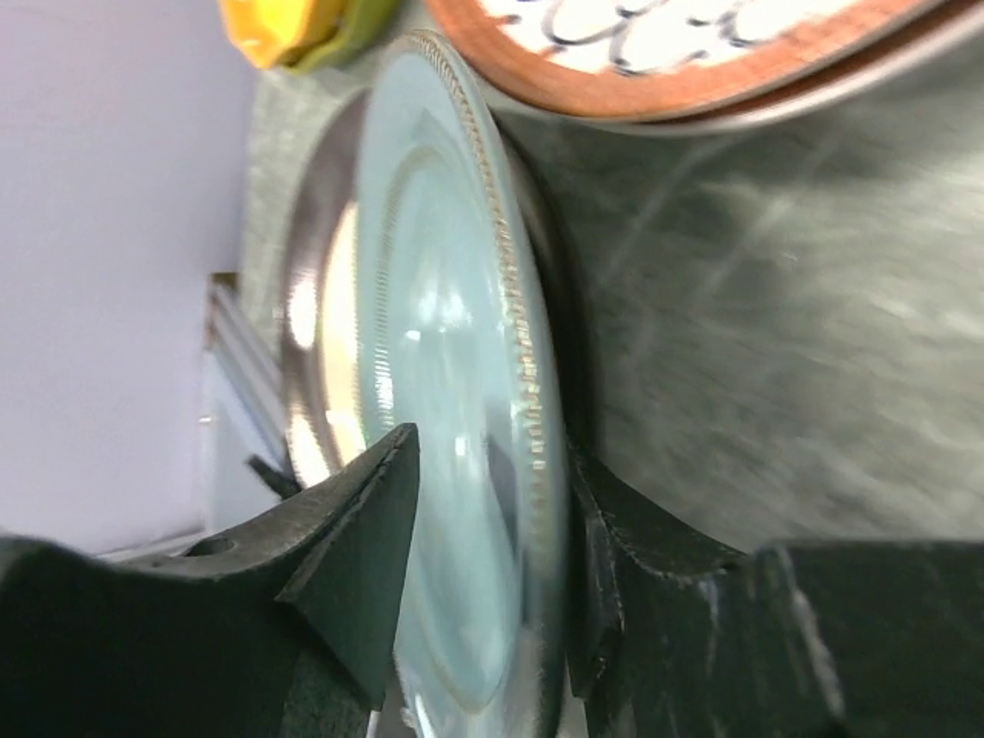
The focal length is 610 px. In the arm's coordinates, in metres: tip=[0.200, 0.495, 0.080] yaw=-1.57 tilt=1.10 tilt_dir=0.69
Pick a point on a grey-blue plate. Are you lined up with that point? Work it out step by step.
Grey-blue plate: pixel (452, 329)
Spot straight below the gripper: (640, 412)
Error right in the image ≈ -0.053 m
Error up in the image ≈ 0.024 m
Image right, in the arm's axes = (cos(yaw), sin(yaw)) = (cos(-1.57), sin(-1.57)) = (0.001, -1.000)
Image up, in the arm's axes = (-sin(yaw), cos(yaw)) = (1.000, 0.001)
Move = error right × image right + error up × image up = -0.053 × (0.001, -1.000) + 0.024 × (1.000, 0.001) = (0.024, 0.053) m
New position = tip + move = (0.200, 0.495) + (0.024, 0.053) = (0.224, 0.548) m
Length of the move = √(0.024² + 0.053²) = 0.058 m
Lined up (within 0.02 m)? 0.058 ≥ 0.02, so no
